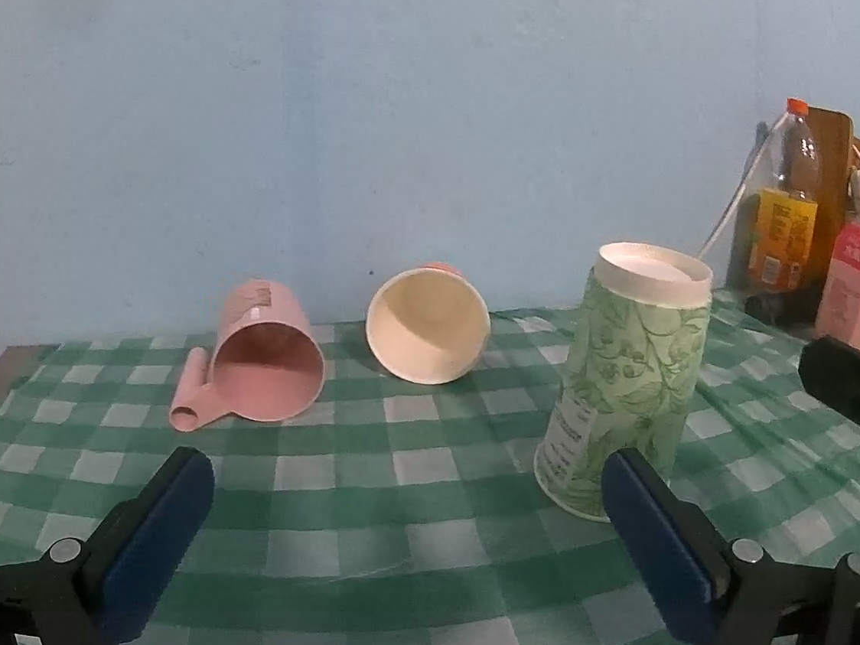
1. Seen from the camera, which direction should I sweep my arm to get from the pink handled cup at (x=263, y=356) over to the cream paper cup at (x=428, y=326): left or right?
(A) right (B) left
A
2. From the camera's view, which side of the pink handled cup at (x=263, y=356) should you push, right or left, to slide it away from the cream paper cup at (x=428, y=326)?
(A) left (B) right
B
